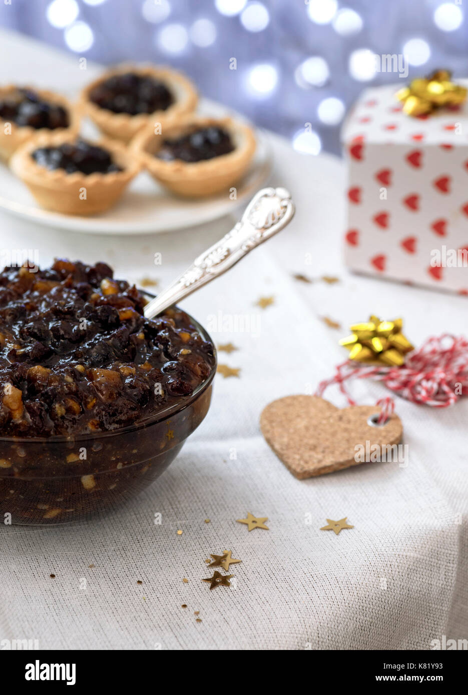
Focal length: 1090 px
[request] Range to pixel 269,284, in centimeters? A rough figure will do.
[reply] 59 centimeters
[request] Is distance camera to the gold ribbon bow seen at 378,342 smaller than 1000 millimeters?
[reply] Yes
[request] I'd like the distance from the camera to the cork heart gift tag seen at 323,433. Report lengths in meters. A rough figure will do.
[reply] 0.48 meters
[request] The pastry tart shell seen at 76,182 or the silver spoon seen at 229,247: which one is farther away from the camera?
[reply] The pastry tart shell
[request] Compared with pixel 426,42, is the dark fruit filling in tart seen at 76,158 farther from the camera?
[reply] No
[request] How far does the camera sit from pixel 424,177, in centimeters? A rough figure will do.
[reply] 56 centimeters
